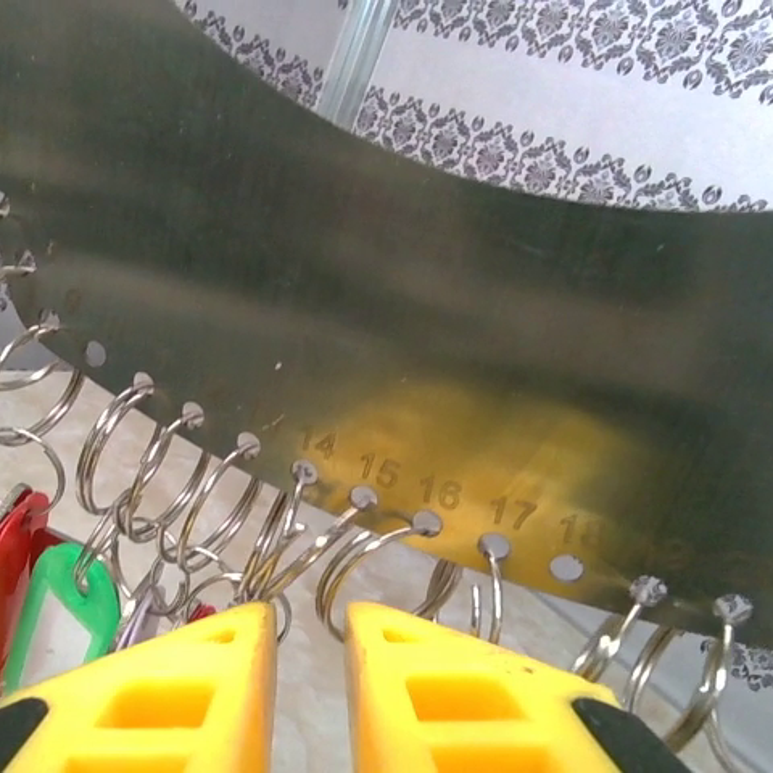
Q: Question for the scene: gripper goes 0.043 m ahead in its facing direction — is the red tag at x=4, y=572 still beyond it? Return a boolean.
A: False
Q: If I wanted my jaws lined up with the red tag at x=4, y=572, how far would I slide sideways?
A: From here, 2.2 in to the left.
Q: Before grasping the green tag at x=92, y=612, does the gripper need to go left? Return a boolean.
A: True
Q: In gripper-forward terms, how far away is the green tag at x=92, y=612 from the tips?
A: 0.5 in or so.
